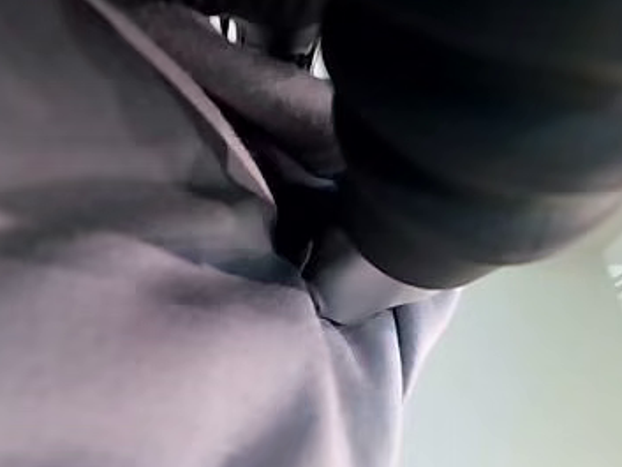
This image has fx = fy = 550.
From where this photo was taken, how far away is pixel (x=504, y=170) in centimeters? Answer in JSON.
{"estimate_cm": 7.2}
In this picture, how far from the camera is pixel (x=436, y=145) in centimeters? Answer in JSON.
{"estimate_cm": 7.3}
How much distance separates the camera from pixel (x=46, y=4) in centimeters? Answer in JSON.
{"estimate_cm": 8.6}
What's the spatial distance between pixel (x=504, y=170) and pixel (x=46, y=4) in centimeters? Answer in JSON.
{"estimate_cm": 7.1}
